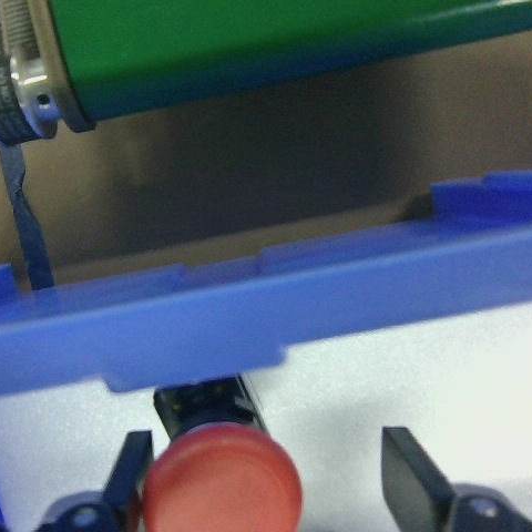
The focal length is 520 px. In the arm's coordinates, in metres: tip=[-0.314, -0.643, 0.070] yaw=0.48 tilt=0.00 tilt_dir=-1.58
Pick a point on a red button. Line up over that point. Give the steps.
Red button: at (224, 479)
Going straight down, the gripper lands at: (266, 451)
Offset right in the image: about -0.013 m
Offset up in the image: about 0.010 m, after correcting for the viewing angle (in raw pixels, the point is below the landing spot)
Image right, in the arm's axes = (cos(yaw), sin(yaw)) = (cos(0.48), sin(0.48)) = (0.887, 0.462)
Image up, in the arm's axes = (-sin(yaw), cos(yaw)) = (-0.462, 0.887)
Move = offset right * image right + offset up * image up = -0.013 * (0.887, 0.462) + 0.010 * (-0.462, 0.887) = (-0.016, 0.003) m
Goal = tip + move = (-0.314, -0.643) + (-0.016, 0.003) = (-0.330, -0.640) m
Distance to move = sqrt((-0.016)^2 + 0.003^2) = 0.016 m
Lined up to begin with (within 0.02 m)? 0.016 < 0.02, so yes
